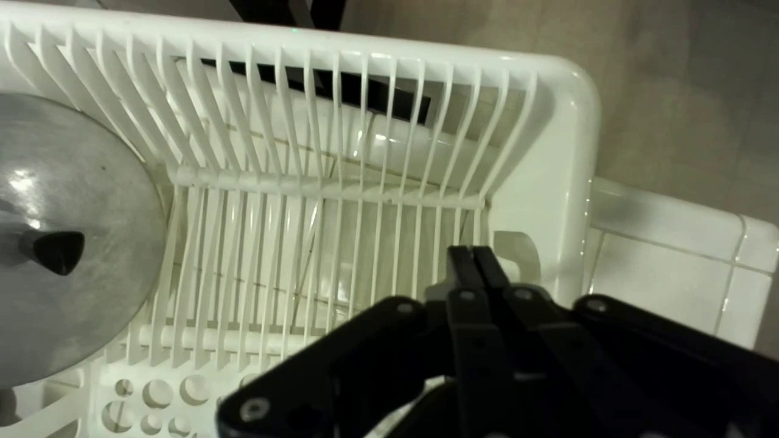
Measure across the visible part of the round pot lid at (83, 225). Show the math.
Real size ≈ 14.7 cm
Edges: (83, 114), (83, 360)
Size in pixels = 360 - 114 = 246 px
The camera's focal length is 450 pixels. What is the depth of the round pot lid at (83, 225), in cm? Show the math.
Distance from the camera = focal length × real size / size in pixels = 450 × 14.7 / 246 = 26.9 cm
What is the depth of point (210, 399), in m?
0.343
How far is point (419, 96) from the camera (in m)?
0.243
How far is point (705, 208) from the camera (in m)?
0.370
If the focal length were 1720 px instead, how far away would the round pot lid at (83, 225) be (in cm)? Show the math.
Distance from the camera = focal length × real size / size in pixels = 1720 × 14.7 / 246 = 102.8 cm
